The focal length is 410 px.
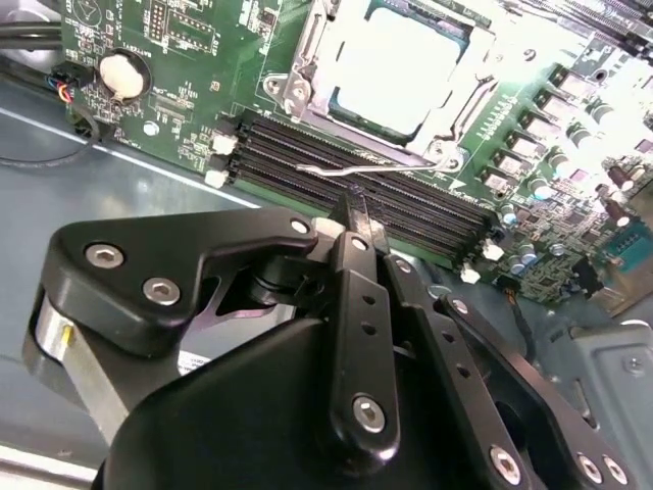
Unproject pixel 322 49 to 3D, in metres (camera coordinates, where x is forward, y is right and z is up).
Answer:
(0.167, -0.001, 0.080)

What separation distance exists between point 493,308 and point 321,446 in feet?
0.67

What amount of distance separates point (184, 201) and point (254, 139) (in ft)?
0.16

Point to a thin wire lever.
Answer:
(378,168)

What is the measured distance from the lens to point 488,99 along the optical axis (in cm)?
17.5

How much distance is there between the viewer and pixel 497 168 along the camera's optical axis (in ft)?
0.65

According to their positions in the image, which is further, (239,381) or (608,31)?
(608,31)

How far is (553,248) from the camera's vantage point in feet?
0.74

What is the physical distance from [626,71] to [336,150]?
0.416 ft

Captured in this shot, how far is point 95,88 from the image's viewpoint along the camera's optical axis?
19.5 centimetres

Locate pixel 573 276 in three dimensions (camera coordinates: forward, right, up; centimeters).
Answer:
(23.8, 14.8, -2.0)

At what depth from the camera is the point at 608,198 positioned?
0.20m

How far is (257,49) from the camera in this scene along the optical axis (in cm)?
17.5

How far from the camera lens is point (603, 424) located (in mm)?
174

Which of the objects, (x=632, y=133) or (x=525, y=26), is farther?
(x=632, y=133)

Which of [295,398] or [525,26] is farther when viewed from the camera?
[525,26]

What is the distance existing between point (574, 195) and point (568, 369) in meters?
0.09

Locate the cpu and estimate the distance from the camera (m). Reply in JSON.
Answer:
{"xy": [400, 69], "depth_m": 0.167}

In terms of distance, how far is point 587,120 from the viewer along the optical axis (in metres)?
0.18
